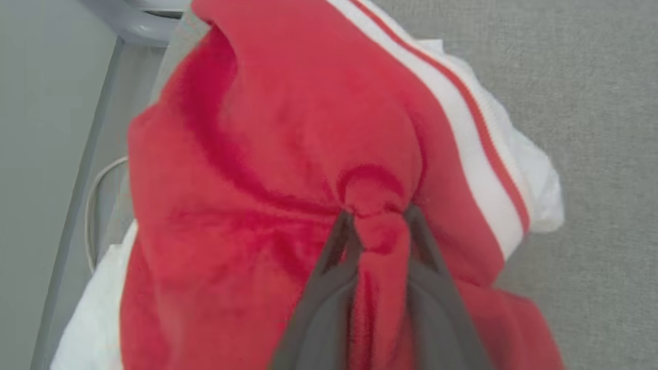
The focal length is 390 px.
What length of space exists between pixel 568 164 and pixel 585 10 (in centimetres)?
10.5

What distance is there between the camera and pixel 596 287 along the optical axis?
0.164 metres

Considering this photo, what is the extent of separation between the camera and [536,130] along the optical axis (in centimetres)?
19.3

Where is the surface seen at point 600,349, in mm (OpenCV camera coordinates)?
(124, 77, 157)

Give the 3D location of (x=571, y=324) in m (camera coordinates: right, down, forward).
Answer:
(0.113, 0.066, 0.163)

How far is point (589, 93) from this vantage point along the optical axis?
0.192 meters

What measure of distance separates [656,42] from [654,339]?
16.7 cm

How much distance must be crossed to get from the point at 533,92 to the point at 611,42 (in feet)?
0.198

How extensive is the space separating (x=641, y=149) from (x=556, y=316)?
0.099 m

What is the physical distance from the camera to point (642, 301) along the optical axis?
157 millimetres

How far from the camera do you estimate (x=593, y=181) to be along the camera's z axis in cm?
17.7

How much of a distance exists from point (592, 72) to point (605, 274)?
113mm

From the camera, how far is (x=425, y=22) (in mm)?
229

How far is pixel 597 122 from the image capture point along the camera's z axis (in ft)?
0.610

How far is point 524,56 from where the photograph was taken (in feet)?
0.682

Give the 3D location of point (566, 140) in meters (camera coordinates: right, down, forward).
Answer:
(0.125, -0.024, 0.187)

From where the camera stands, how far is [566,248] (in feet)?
0.565
